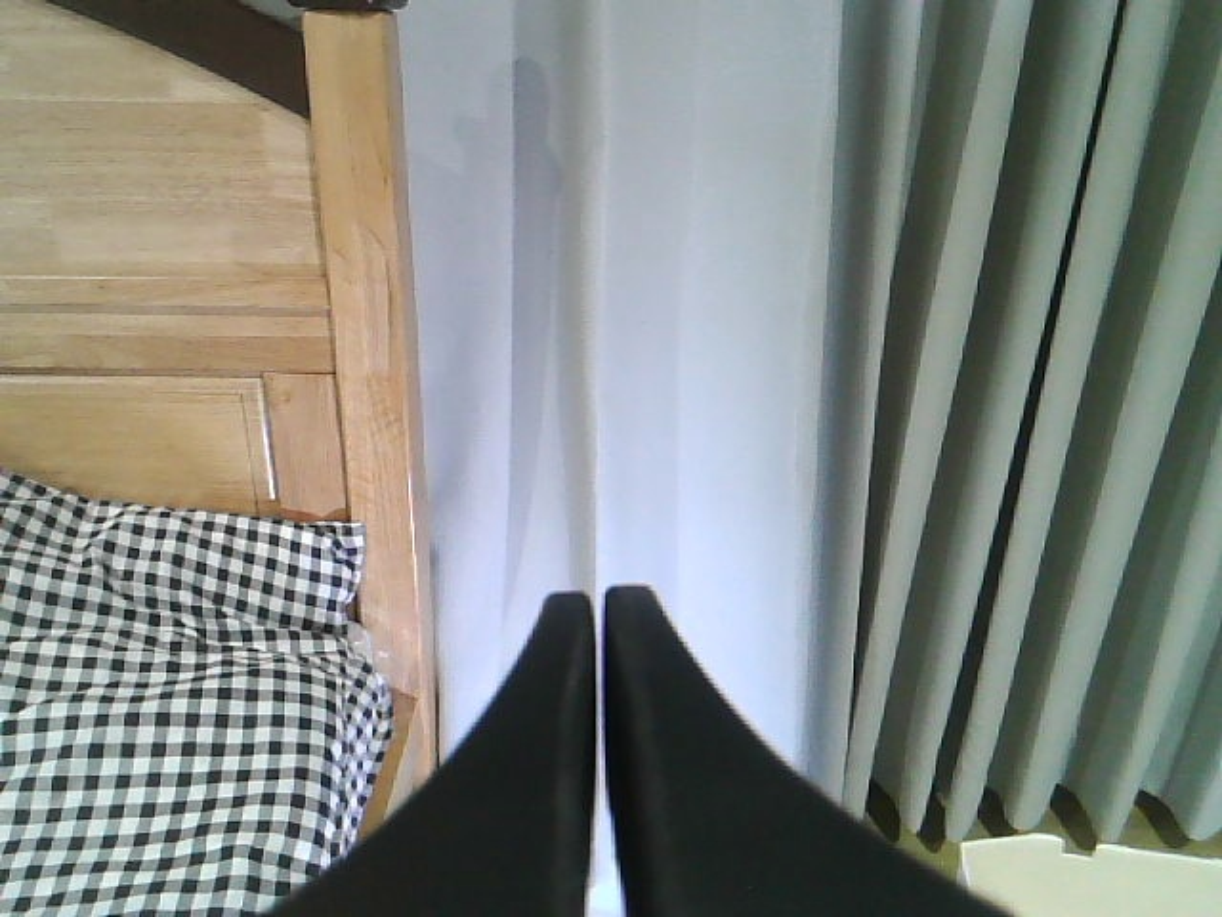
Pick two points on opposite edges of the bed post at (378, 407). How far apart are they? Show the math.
Real span ~ 6.8 cm
Edge pixels: (341, 410), (419, 404)
Span in the image = sqrt((419 - 341)**2 + (410 - 404)**2) = 78 px
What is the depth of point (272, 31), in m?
0.733
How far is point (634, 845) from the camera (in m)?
0.083
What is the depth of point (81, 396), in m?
0.841
